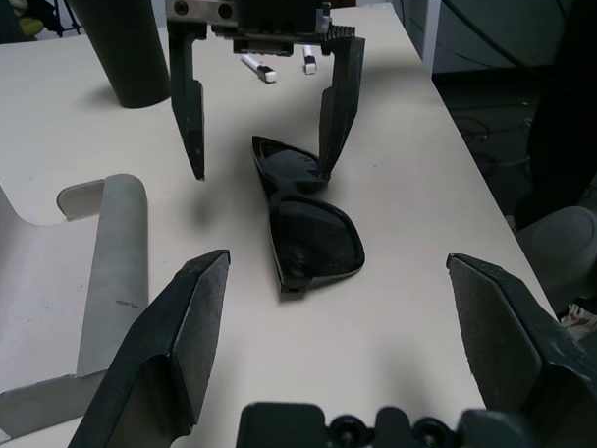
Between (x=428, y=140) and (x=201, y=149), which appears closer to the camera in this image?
(x=201, y=149)

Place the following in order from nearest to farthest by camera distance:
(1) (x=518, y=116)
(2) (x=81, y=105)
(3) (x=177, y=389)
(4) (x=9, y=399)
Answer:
(3) (x=177, y=389) < (4) (x=9, y=399) < (2) (x=81, y=105) < (1) (x=518, y=116)

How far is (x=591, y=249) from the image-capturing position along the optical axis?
1.092ft

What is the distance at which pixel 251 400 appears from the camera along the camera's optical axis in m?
0.154

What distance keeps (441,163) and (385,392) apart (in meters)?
0.172

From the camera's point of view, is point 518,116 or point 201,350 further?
point 518,116

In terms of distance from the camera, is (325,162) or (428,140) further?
(428,140)

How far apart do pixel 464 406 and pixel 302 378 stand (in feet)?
0.205

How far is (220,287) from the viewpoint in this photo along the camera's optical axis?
11.4 centimetres

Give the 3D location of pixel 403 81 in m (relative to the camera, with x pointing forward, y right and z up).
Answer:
(0.387, 0.106, 0.144)

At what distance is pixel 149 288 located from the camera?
0.209 metres

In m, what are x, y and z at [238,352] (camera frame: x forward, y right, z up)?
(0.172, -0.027, -0.057)

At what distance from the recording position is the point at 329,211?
22.5cm

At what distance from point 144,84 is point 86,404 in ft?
1.107

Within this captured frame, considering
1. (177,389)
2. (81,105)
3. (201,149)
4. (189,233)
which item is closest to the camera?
(177,389)

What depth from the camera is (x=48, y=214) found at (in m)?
0.276

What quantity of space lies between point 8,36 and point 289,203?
5.418 ft

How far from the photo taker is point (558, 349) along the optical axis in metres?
0.072

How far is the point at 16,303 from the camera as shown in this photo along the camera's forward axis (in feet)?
0.677

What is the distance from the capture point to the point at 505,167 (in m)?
1.401

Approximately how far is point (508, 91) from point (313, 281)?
205.6cm

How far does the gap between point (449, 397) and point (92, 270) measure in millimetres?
171

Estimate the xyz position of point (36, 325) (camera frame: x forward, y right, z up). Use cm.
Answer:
(19.2, -13.2, -5.1)
